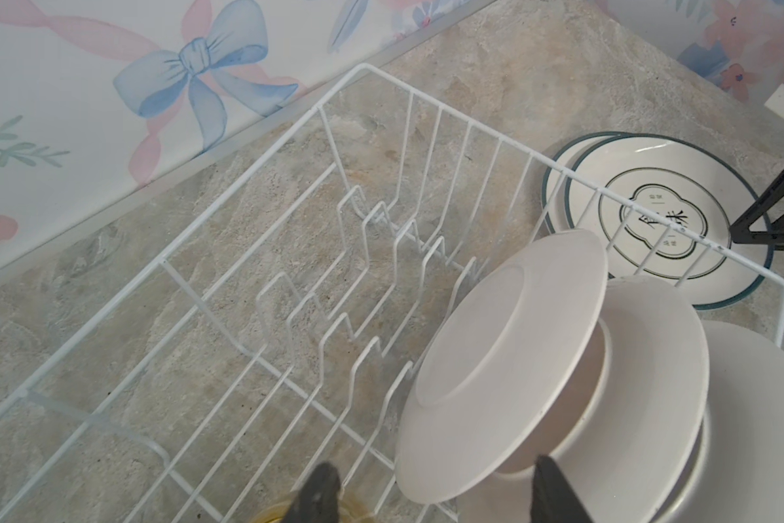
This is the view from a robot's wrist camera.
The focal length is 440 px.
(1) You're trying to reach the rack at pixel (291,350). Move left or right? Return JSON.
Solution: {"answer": "left"}
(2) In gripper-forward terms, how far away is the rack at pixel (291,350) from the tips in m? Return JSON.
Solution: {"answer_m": 0.211}
